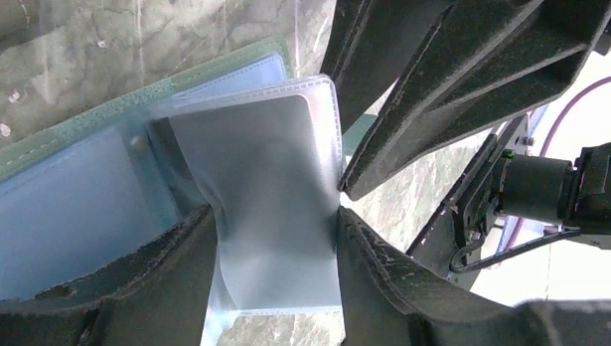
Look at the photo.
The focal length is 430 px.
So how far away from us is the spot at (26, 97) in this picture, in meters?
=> 0.112 m.
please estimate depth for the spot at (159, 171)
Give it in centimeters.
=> 14.3 cm.
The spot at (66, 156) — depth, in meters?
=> 0.121 m.
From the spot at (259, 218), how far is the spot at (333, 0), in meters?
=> 0.120 m.
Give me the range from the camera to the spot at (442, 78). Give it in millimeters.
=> 106 mm.
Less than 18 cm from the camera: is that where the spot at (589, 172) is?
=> No.
